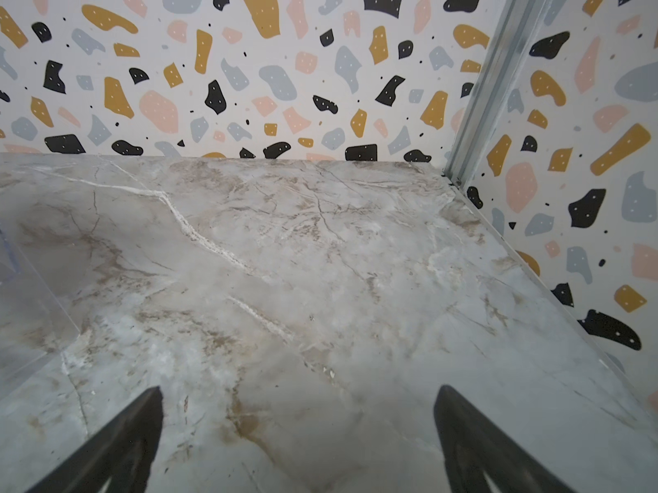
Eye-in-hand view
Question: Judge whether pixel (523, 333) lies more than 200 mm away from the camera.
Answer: yes

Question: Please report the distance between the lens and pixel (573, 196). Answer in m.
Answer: It's about 0.333 m away.

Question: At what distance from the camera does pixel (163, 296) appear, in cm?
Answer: Depth: 22.3 cm.

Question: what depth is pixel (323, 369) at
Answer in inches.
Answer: Close to 7.8 in.

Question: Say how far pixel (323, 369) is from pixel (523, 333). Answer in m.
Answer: roughly 0.169 m

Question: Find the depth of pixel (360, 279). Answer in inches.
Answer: I'd estimate 10.5 in.

